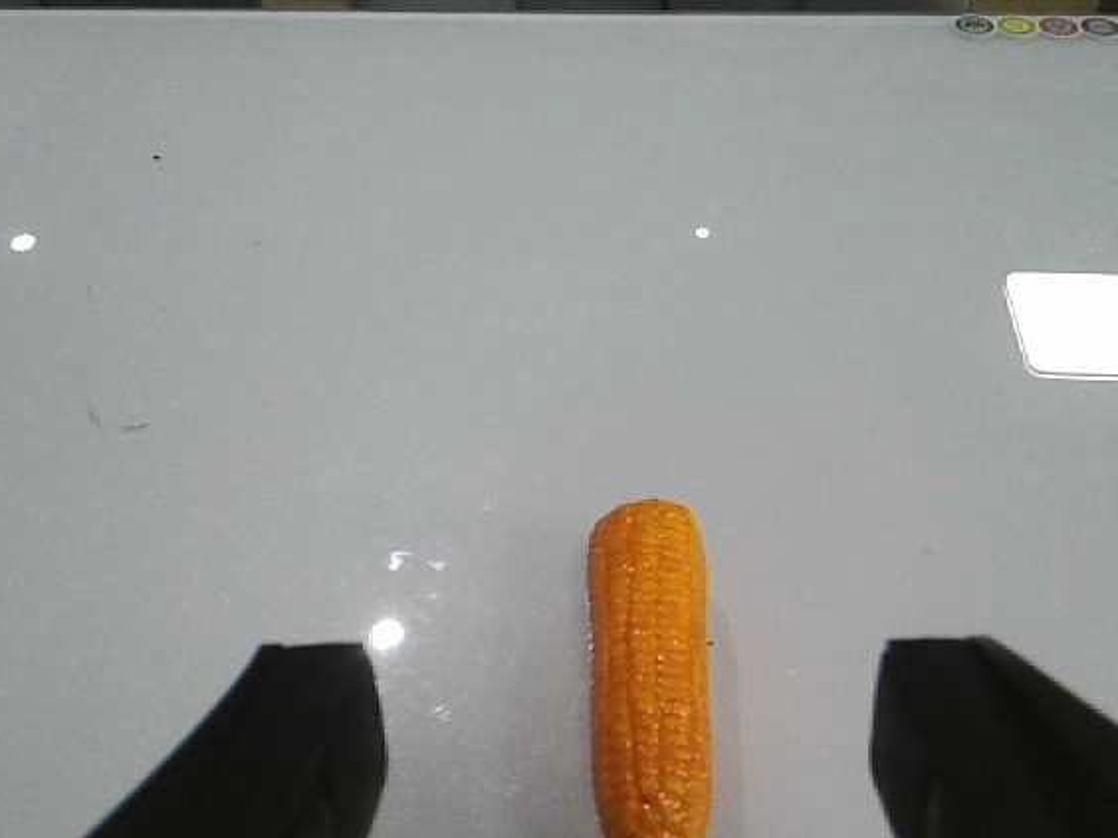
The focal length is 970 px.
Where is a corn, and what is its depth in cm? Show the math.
Location: (647, 569)
Opposite edges: (591, 699), (706, 696)
Apparent size = √((706 − 591)² + (699 − 696)²) = 115 px
Real size ≈ 3.8 cm
Depth = focal length × real size / apparent size = 970 × 3.8 / 115 = 32.1 cm
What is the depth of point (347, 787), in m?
0.098
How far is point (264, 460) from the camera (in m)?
0.434
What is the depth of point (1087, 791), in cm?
8.1
